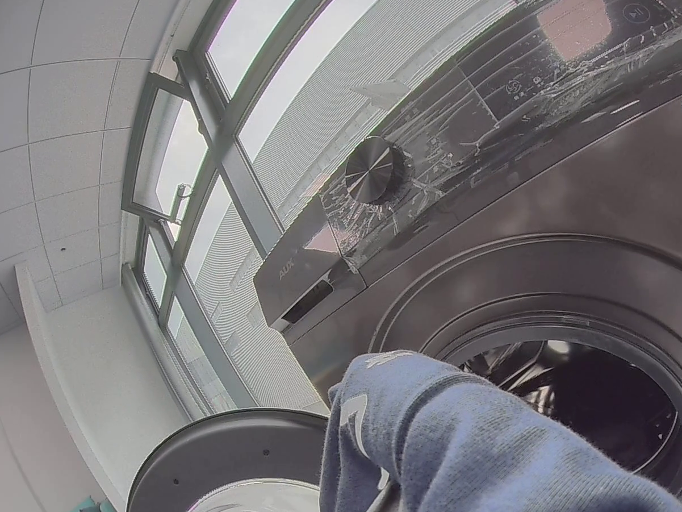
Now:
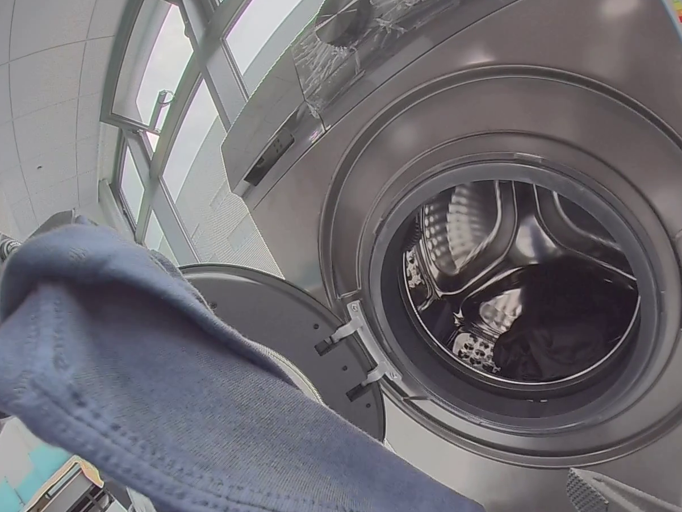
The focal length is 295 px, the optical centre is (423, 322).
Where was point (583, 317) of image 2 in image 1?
[622, 417]
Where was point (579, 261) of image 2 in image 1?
[610, 354]
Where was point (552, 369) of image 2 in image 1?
hidden
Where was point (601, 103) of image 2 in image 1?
[642, 264]
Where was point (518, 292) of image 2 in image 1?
[551, 388]
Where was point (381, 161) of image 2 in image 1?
[425, 317]
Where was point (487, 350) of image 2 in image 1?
hidden
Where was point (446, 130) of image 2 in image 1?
[489, 292]
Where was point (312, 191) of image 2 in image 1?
[354, 338]
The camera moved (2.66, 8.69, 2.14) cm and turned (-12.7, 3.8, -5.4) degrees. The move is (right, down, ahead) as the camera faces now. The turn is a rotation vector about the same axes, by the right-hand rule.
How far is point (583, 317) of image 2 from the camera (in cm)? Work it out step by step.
Same point in image 1: (622, 417)
Lens distortion: too large to triangulate
Depth ~ 40.1 cm
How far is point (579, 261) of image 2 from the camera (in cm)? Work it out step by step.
Same point in image 1: (610, 354)
Lens distortion: too large to triangulate
Depth ~ 48.2 cm
